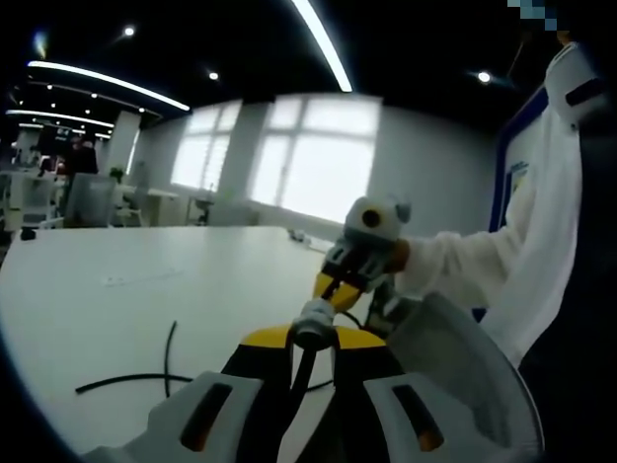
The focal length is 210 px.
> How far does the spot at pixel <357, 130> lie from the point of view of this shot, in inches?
92.8
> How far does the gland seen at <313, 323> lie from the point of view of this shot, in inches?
4.1
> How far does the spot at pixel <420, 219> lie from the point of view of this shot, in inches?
84.5
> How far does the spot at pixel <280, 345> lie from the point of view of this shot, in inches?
3.5
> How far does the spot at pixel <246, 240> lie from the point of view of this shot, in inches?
51.2
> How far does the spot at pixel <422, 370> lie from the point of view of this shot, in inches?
7.9
